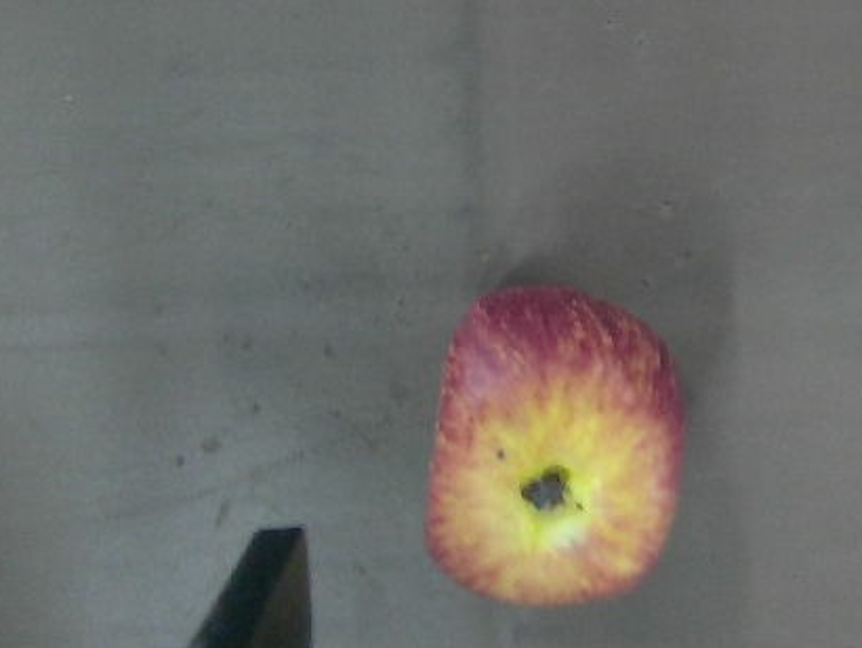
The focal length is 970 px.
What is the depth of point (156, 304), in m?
0.264
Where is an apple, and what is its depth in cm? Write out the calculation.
Position in the image: (558, 432)
Edges: (537, 604), (580, 293)
Apparent size = √((580 − 537)² + (604 − 293)²) = 314 px
Physical size ≈ 6.8 cm
Distance = focal length × physical size / apparent size = 970 × 6.8 / 314 = 21.0 cm
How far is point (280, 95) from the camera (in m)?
0.258
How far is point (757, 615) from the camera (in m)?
0.270
